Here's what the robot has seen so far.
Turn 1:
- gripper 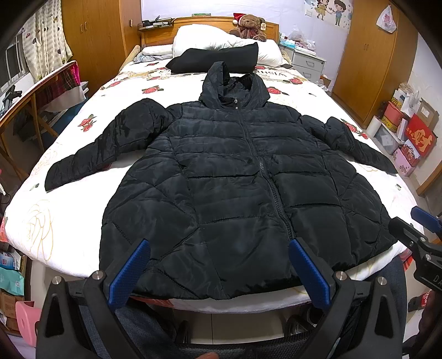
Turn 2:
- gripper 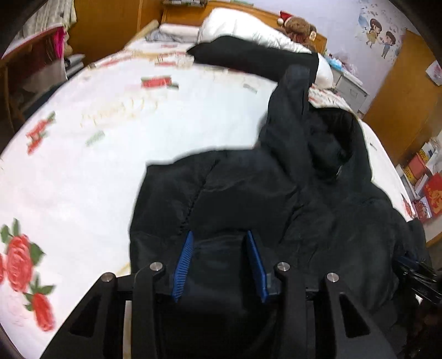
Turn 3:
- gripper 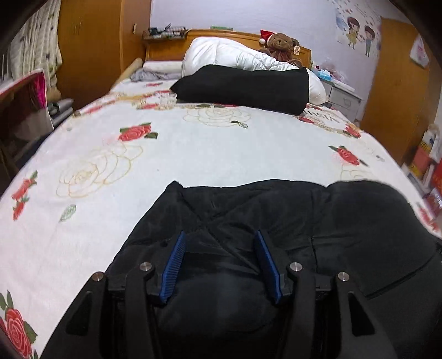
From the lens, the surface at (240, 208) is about 15 centimeters away.
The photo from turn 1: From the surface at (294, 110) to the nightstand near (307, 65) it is 133 centimeters.
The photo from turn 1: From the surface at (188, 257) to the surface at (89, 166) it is 36 centimeters.
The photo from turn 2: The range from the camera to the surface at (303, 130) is 22 centimeters.
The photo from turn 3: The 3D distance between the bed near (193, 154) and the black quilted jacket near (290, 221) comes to 21 centimeters.
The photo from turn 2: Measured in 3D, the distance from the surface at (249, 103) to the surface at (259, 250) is 37 centimeters.
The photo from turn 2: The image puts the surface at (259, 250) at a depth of 9 centimeters.
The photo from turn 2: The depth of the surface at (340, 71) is 83 centimeters.
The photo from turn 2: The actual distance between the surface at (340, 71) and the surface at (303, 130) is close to 135 centimeters.
